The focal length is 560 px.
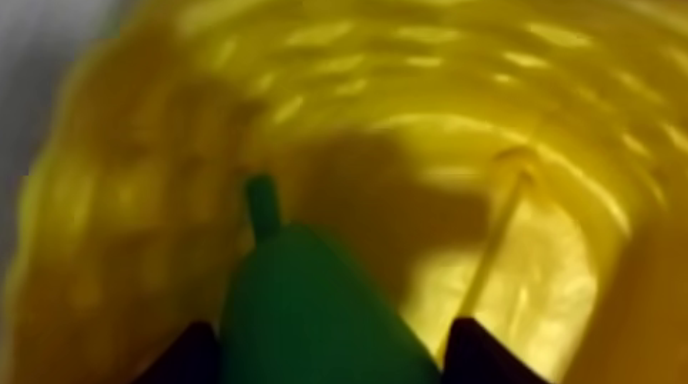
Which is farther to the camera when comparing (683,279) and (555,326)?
(555,326)

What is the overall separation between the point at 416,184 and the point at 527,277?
5.1 centimetres

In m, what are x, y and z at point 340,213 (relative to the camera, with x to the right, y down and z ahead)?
(-0.001, 0.007, 0.172)

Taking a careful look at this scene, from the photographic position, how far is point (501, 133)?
0.555ft

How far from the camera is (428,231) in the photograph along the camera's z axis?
0.176 metres

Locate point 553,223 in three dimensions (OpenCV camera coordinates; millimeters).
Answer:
(71, 10, 178)

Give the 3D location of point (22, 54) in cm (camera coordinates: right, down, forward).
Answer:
(-11.8, -5.2, 17.5)

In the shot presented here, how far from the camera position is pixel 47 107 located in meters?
0.176

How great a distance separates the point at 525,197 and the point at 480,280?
31mm

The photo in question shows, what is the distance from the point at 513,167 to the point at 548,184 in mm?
14

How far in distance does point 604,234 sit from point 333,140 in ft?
0.323

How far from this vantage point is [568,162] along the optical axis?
0.170m

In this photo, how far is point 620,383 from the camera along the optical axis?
16.5 cm

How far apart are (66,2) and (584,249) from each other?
0.204m

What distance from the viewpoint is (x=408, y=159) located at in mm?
171

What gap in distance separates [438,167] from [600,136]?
5.3cm

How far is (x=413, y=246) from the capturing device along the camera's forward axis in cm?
17.6

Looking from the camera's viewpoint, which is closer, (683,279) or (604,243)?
(683,279)

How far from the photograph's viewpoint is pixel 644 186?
0.162 m

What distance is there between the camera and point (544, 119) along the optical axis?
0.540 feet
